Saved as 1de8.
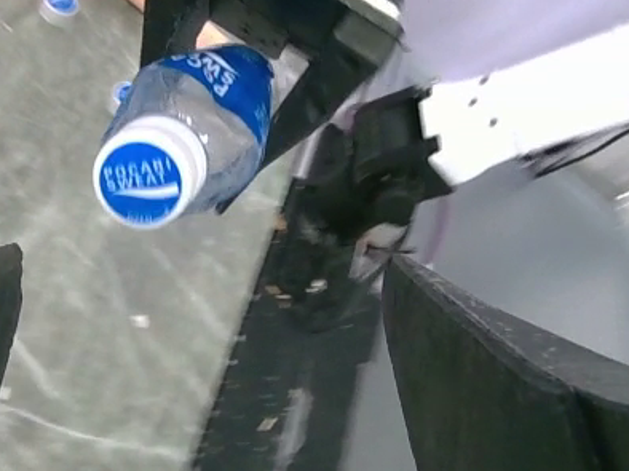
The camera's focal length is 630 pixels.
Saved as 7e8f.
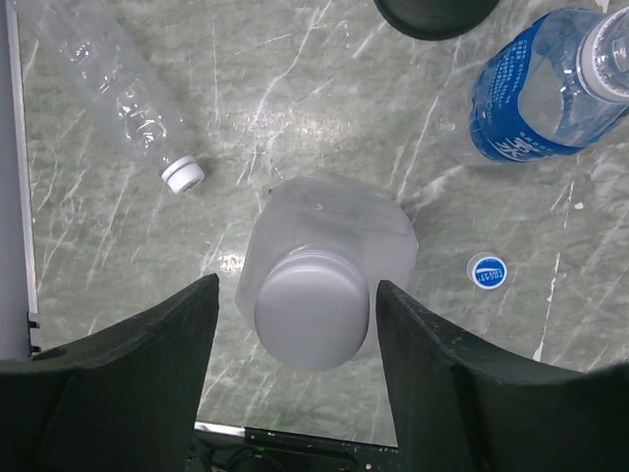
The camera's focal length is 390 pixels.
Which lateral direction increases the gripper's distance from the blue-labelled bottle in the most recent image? left
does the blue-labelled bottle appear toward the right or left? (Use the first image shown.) left
